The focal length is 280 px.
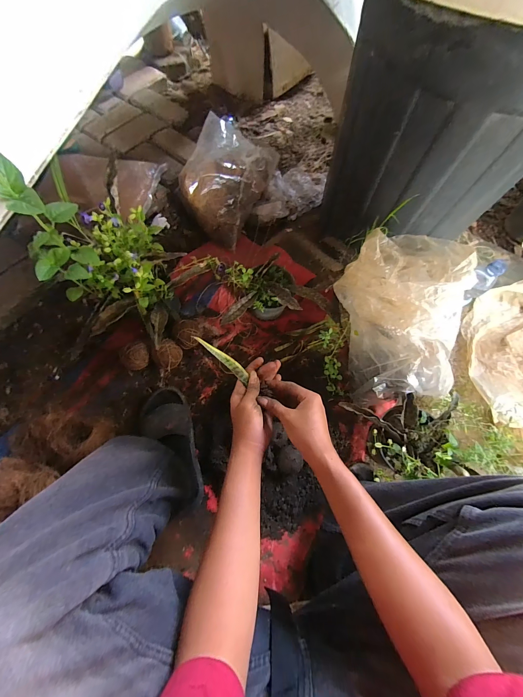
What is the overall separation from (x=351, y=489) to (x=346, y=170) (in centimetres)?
67.1

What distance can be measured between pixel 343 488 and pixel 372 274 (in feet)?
1.317

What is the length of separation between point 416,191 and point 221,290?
19.81 inches

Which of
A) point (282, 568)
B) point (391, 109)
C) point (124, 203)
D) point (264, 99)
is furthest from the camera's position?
point (264, 99)

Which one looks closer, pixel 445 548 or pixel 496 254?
pixel 445 548

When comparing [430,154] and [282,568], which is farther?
[282,568]

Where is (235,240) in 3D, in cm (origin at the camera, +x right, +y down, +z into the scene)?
(-7.9, -33.3, 84.9)

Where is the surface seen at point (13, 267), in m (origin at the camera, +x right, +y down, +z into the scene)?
(-0.656, -0.214, 0.727)

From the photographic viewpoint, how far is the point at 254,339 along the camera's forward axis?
75.2 centimetres

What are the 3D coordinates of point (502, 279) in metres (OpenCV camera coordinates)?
(0.742, -0.212, 0.848)

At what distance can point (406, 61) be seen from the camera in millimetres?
423

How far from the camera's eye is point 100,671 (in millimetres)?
215

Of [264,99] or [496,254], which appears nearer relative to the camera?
[496,254]

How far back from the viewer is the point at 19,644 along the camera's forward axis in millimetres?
181

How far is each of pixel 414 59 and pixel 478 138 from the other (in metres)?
0.157

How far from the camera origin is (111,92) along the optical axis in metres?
1.045

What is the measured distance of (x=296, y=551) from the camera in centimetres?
57.7

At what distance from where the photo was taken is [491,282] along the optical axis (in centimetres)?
60.6

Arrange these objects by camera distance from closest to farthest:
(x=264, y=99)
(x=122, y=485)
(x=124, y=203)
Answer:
(x=122, y=485), (x=124, y=203), (x=264, y=99)

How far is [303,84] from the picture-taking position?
46.96 inches

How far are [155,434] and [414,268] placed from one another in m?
0.649

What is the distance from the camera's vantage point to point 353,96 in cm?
54.5

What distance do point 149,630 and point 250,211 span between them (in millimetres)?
929
